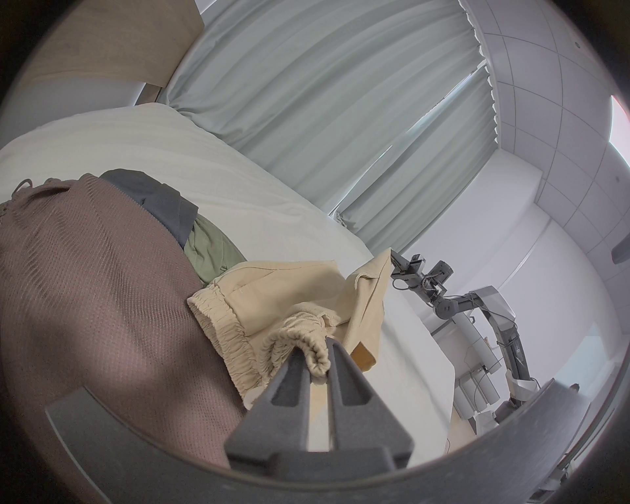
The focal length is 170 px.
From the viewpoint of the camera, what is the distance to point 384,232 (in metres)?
1.867

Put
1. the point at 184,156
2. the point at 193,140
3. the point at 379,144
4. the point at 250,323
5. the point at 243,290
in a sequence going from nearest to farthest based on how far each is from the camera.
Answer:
the point at 250,323
the point at 243,290
the point at 184,156
the point at 193,140
the point at 379,144

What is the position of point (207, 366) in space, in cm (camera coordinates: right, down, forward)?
(-8.6, 9.1, 10.5)

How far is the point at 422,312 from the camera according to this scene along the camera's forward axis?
202.1 centimetres

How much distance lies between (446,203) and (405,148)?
119.1cm

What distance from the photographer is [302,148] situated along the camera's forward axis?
3.328 ft

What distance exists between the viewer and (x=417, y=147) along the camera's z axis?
1.193 meters

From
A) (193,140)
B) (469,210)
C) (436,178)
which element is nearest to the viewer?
(193,140)

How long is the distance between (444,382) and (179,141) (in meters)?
1.365

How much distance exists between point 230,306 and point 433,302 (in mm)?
519

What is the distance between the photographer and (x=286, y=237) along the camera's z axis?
1.527ft

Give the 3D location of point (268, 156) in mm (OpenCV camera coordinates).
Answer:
(-297, -615, 990)

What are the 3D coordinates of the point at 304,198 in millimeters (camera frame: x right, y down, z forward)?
(-74, -394, 1222)

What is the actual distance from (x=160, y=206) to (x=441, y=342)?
9.671 ft

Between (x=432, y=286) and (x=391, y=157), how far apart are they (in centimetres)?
122.1

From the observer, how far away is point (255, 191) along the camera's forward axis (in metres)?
0.565

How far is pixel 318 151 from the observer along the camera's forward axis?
1.058 meters

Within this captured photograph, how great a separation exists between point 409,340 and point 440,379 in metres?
0.256

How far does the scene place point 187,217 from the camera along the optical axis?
188mm

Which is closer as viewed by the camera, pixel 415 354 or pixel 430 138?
pixel 415 354

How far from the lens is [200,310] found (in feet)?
0.415

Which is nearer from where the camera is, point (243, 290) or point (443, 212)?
point (243, 290)

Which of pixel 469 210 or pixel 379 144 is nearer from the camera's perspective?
pixel 379 144
